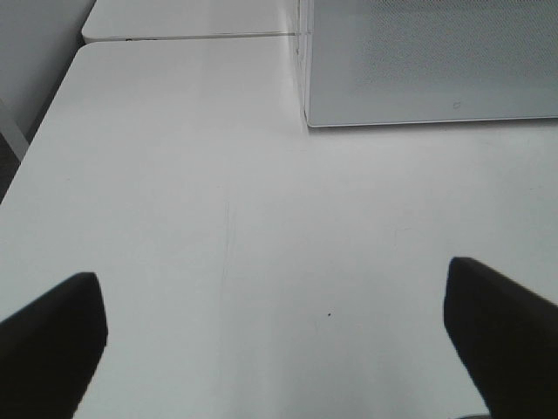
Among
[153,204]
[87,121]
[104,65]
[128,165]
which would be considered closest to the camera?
[153,204]

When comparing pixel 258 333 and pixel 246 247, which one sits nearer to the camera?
pixel 258 333

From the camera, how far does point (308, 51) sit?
474 mm

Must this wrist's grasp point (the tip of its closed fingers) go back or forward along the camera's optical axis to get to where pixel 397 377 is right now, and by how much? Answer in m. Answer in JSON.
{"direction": "forward", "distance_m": 0.224}

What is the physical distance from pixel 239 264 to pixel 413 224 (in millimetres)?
183

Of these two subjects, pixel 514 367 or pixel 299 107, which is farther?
pixel 299 107

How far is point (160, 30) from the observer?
744 mm

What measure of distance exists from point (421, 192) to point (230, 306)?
241 millimetres

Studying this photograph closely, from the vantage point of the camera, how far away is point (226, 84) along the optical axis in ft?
2.06

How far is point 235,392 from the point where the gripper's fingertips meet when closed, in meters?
0.26

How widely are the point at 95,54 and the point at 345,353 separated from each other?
60.1 centimetres

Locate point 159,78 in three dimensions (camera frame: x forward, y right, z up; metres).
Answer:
(0.644, -0.176, 0.166)

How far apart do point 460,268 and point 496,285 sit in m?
0.01

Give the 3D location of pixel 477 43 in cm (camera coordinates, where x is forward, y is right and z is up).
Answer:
(45.9, 21.1, 15.5)

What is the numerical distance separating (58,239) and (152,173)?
122mm

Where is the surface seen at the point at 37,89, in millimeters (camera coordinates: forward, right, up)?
(640, -354, 148)

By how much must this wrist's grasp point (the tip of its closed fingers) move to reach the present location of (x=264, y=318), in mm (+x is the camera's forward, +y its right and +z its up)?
(261, -11, -81)

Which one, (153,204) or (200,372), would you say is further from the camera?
(153,204)

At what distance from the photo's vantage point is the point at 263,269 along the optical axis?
1.364 ft

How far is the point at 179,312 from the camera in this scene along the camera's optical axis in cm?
38.8

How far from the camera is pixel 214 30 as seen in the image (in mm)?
738

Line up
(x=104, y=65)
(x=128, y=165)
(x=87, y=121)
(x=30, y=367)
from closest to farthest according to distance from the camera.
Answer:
(x=30, y=367) → (x=128, y=165) → (x=87, y=121) → (x=104, y=65)

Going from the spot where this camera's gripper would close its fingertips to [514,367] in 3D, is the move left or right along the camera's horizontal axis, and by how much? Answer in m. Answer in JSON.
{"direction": "right", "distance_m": 0.051}

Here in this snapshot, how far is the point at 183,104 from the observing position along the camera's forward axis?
0.60 metres

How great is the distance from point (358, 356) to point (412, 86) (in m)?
0.30

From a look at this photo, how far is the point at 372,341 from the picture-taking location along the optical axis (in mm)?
365

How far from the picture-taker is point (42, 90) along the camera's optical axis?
25.76 inches
